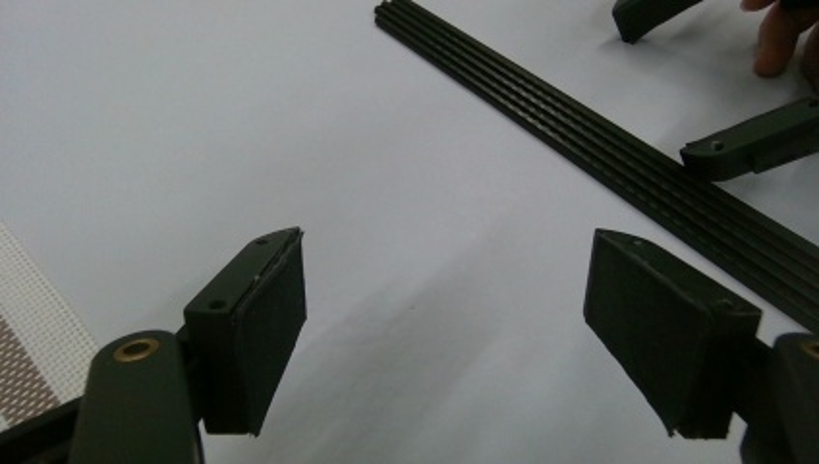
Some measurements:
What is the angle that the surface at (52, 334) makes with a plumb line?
approx. 90 deg
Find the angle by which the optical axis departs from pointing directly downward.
approx. 29 deg
